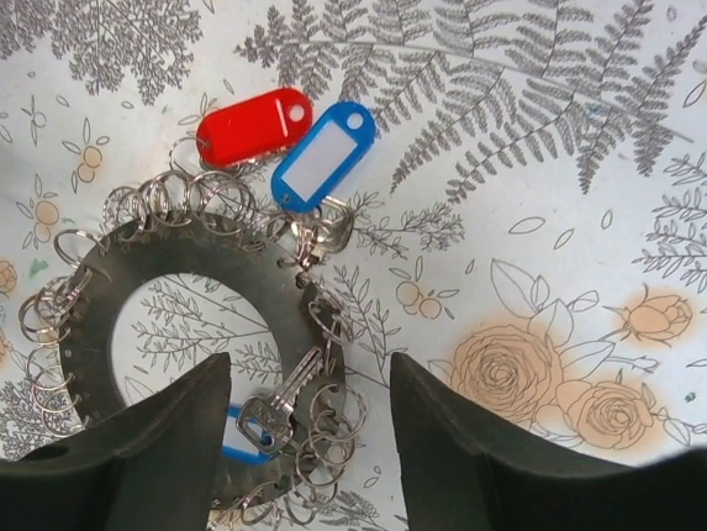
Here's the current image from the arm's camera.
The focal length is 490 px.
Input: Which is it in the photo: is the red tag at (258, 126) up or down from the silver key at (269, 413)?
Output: up
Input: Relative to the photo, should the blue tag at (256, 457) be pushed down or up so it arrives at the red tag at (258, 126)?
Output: up
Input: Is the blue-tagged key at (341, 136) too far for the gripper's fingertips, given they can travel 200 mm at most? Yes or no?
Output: no
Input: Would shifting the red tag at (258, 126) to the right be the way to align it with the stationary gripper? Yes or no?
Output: yes
